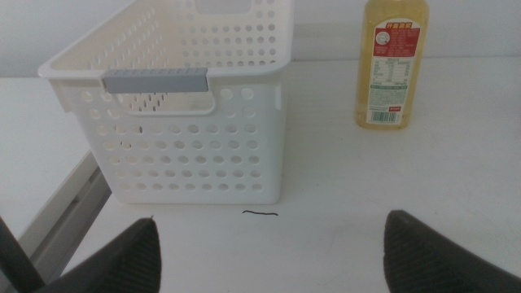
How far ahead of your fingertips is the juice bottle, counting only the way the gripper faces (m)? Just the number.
0.273
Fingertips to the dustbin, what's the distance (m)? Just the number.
0.186
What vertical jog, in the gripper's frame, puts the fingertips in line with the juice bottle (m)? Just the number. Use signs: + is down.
-0.015
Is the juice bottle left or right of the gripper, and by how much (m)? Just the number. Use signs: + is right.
0.129
